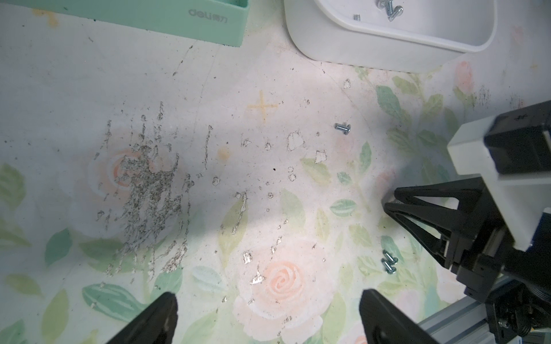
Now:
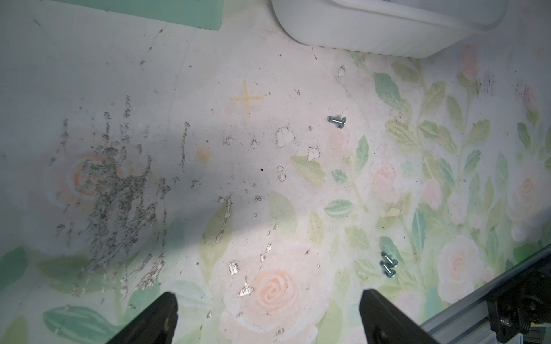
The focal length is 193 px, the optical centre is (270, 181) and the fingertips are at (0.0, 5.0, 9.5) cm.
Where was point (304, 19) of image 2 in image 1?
[315, 39]
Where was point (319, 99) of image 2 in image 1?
[326, 108]
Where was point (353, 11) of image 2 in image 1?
[358, 34]
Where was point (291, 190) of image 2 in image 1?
[300, 189]
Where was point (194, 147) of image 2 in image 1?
[216, 147]
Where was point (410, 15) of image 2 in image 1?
[409, 38]
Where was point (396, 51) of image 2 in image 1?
[396, 67]
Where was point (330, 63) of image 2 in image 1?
[337, 77]
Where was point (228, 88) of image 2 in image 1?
[246, 97]
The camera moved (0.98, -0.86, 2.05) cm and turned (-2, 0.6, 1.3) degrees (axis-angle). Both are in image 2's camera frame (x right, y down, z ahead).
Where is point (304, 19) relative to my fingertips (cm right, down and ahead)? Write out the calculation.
Same point in image 1: (315, 39)
Lens distortion: small
With the camera's turn undone = (315, 39) rotated by (2, -0.6, -1.3) degrees = (311, 28)
Shift in y = 28 - 19 = 9 px, too small to triangulate
Depth by eye ≈ 16.4 cm
Right of the camera ≈ 2.9 cm
Down from the camera ≈ -12.9 cm
Offset = (right, down, depth) - fingertips = (2.9, -12.9, 16.4) - (0.0, 5.0, 9.5) = (2.9, -17.9, 6.9) cm
Between the fingers? no
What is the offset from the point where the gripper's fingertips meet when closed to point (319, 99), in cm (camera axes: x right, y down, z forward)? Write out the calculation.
Same point in image 1: (326, 108)
Lens distortion: small
With the camera's turn undone = (326, 108) rotated by (2, -0.6, -1.3) degrees = (323, 99)
Shift in x = 323 - 319 = 4 px, too small to triangulate
Depth by eye ≈ 20.5 cm
Right of the camera ≈ 5.2 cm
Down from the camera ≈ -8.2 cm
Offset = (right, down, depth) - fingertips = (5.2, -8.2, 20.5) - (0.0, 5.0, 9.5) = (5.2, -13.2, 11.0) cm
Between the fingers? no
